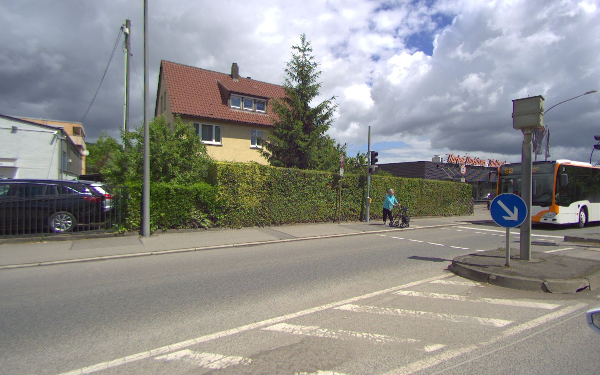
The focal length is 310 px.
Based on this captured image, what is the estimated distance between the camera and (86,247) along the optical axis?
7256 millimetres

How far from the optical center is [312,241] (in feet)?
29.1

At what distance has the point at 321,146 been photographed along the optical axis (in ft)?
54.9

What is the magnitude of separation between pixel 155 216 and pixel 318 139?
10743mm

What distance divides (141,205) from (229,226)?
286cm

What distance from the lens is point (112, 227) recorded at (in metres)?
8.79

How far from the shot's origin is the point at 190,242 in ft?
26.8

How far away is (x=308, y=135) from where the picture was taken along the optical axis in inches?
591

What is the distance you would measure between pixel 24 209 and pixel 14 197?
92 cm

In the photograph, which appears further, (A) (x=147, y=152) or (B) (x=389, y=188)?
(B) (x=389, y=188)

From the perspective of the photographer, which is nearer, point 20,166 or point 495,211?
point 495,211

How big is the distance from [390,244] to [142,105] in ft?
26.0

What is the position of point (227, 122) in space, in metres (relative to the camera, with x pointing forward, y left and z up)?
(23.76, 5.77, 4.98)

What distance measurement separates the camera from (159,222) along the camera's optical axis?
9.38m

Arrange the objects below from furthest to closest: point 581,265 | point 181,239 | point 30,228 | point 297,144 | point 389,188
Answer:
point 297,144 > point 389,188 > point 30,228 > point 181,239 > point 581,265

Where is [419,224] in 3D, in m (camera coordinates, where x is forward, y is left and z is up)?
(13.10, -4.99, -1.41)

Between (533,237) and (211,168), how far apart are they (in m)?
10.8

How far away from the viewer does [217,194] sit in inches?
404

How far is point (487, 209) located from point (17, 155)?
99.0 feet

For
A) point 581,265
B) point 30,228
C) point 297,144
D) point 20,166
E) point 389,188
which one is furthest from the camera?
point 20,166

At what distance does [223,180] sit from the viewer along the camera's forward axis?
10416 mm

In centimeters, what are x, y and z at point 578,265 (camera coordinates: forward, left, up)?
(548, -492, -129)

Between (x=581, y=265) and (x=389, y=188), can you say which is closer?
(x=581, y=265)
